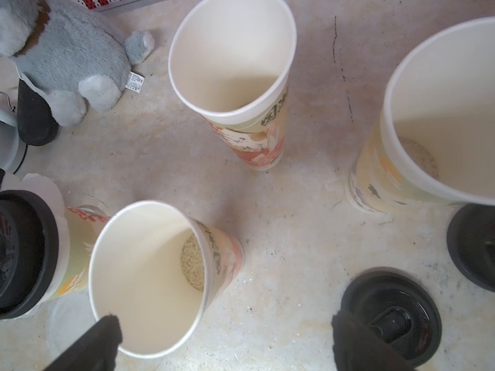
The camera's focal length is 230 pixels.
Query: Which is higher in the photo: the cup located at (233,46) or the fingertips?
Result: The cup located at (233,46) is higher in the photo.
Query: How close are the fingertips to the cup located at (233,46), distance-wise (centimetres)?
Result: Estimated at 19.9 centimetres.
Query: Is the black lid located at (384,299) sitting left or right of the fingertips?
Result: Right, I think.
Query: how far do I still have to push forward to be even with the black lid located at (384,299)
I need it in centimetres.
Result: About 11.0 centimetres.
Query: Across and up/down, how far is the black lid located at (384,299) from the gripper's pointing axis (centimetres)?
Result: The gripper should go 16.6 centimetres to the right and 10.2 centimetres down.
